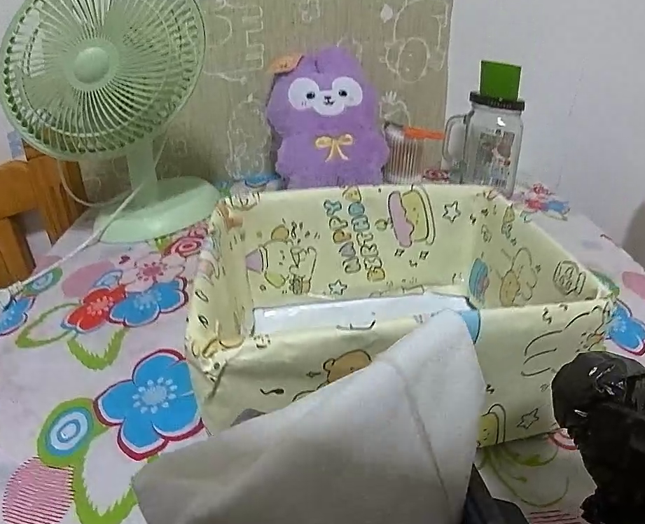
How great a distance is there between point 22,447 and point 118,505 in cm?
9.6

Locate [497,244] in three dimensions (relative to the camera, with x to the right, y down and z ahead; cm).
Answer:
(11.8, -1.5, 27.8)

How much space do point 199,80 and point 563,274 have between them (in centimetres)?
53.5

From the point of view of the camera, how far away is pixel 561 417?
0.429 ft

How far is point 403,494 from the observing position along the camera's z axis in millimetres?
76

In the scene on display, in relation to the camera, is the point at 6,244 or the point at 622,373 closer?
the point at 622,373

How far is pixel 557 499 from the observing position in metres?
0.178

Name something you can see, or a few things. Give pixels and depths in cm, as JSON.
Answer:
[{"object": "yellow cartoon-print box", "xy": [398, 286], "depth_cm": 31.6}, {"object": "purple plush", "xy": [328, 125], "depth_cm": 49.8}]

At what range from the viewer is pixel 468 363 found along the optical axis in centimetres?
9.9

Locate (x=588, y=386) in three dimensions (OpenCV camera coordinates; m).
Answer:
(0.091, 0.039, 0.122)

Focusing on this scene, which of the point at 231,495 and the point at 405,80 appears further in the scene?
the point at 405,80

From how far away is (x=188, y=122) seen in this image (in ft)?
1.928

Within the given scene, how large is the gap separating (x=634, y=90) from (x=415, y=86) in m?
0.427

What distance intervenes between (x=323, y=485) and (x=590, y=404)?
4.16 inches

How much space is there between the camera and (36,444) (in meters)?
0.220

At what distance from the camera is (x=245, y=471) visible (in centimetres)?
6.0

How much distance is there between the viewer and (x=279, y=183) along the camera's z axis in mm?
601

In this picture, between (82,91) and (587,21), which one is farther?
(587,21)
